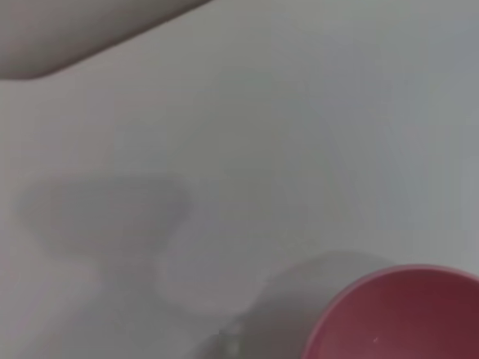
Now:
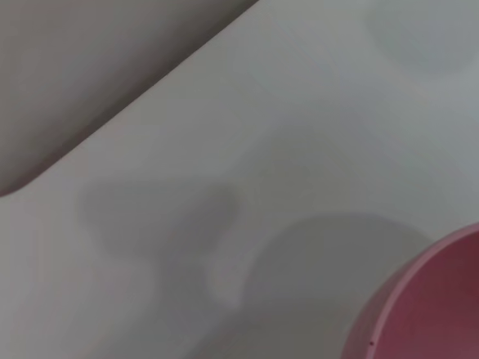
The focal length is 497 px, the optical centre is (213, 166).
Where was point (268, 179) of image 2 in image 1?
[277, 112]
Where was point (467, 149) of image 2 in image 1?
[456, 121]
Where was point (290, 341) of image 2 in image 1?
[275, 249]
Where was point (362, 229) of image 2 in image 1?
[354, 169]
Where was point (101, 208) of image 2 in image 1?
[119, 107]
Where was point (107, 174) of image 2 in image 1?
[129, 79]
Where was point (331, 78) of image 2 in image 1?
[347, 39]
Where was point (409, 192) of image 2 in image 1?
[401, 146]
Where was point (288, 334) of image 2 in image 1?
[274, 243]
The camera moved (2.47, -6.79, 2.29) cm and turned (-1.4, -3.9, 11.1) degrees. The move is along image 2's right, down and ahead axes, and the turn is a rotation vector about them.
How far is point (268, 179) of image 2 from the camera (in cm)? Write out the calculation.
Same point in image 1: (277, 112)
Lens distortion: small
Without the rotation = (277, 112) rotated by (1.4, 3.9, -11.1) degrees = (299, 84)
Disparity in y = 84 − 179 = -95 px
Pixels from centre = 84 − 166 = -82 px
Depth = (focal length × move down − pixels from centre × move ahead) / disparity = (497 × (-6.79) − (-82) × 2.29) / (-95) = (-3374.63 − (-187.78)) / (-95) = -3186.85 / (-95) = 33.5 cm
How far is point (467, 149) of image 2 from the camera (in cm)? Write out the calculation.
Same point in image 1: (456, 121)
Lens distortion: small
Without the rotation = (456, 121) rotated by (1.4, 3.9, -11.1) degrees = (485, 56)
Disparity in y = 56 − 149 = -93 px
Pixels from centre = 56 − 166 = -110 px
Depth = (focal length × move down − pixels from centre × move ahead) / disparity = (497 × (-6.79) − (-110) × 2.29) / (-93) = (-3374.63 − (-251.9)) / (-93) = -3122.73 / (-93) = 33.6 cm
